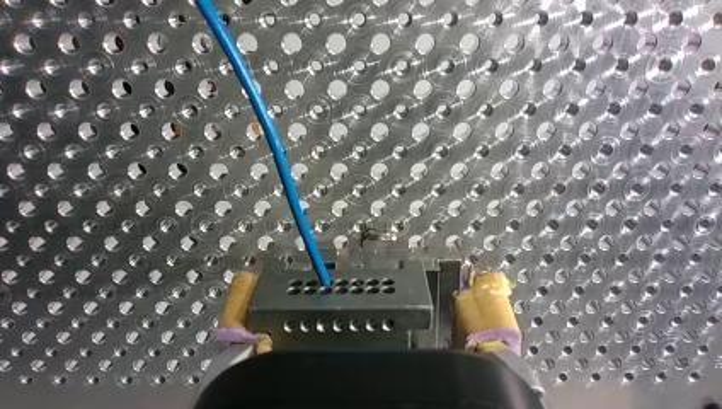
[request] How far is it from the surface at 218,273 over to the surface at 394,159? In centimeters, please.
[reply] 11.8 centimeters
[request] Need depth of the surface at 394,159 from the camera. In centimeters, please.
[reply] 26.5 centimeters
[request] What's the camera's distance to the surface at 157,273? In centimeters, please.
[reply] 29.1 centimeters
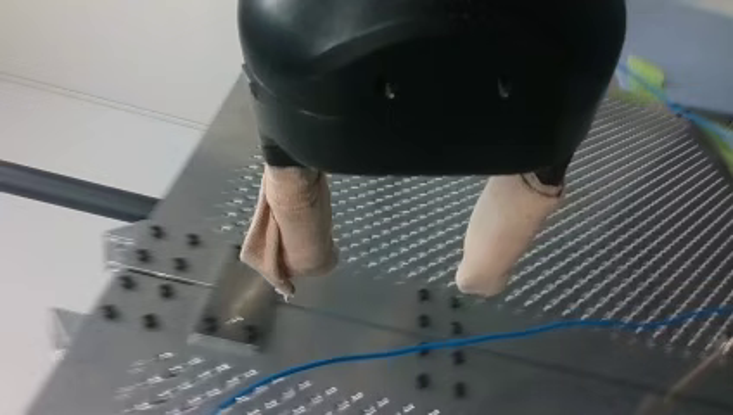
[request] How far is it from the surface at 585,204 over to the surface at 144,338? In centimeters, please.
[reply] 55.2 centimeters
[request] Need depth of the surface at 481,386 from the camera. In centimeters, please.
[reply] 42.8 centimeters
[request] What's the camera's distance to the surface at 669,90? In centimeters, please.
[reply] 109.1 centimeters
